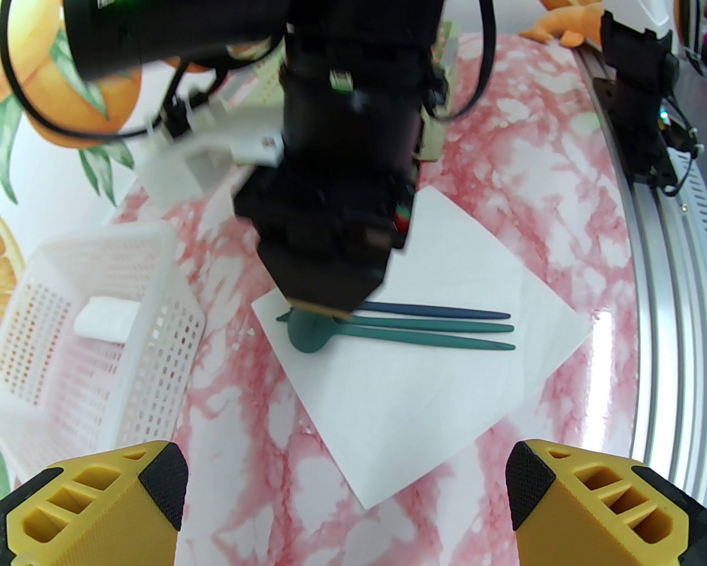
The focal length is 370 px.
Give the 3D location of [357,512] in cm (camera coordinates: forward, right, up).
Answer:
(21.7, 0.9, -15.4)

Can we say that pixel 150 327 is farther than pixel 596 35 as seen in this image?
No

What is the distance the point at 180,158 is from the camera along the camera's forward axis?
0.16m

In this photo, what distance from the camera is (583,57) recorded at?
386 millimetres

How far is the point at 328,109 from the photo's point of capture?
0.12 meters

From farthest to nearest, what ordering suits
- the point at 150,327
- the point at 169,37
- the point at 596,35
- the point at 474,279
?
the point at 596,35 > the point at 474,279 > the point at 150,327 > the point at 169,37

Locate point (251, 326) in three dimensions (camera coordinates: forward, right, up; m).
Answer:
(0.321, -0.081, -0.036)

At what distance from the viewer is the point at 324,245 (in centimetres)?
14.8

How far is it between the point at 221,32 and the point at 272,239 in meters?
0.10

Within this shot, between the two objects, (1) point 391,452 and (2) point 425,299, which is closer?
(1) point 391,452

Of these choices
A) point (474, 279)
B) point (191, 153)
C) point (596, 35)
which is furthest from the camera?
point (596, 35)

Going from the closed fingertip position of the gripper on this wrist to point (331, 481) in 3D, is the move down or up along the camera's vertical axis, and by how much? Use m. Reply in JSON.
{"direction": "down", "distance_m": 0.091}

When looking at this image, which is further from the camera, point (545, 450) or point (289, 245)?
point (289, 245)

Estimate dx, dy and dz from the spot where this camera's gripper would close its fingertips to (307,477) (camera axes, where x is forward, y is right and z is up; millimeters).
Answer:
(148, -21, -92)

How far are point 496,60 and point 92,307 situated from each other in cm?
62.6

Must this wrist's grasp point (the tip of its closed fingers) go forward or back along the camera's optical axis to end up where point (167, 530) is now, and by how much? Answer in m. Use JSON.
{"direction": "back", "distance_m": 0.018}

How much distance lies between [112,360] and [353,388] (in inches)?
11.03

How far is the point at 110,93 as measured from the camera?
19.43 inches

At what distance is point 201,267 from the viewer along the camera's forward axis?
0.38 m

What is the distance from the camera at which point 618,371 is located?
203 mm

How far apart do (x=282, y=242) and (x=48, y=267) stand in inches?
17.35

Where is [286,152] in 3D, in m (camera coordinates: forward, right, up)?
(0.144, -0.024, 0.054)

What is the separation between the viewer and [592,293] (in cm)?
23.8

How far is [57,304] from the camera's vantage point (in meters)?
0.40

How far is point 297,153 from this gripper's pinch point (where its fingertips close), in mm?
108

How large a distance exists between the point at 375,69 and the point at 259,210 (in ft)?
0.21

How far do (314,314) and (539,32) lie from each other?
0.56 meters
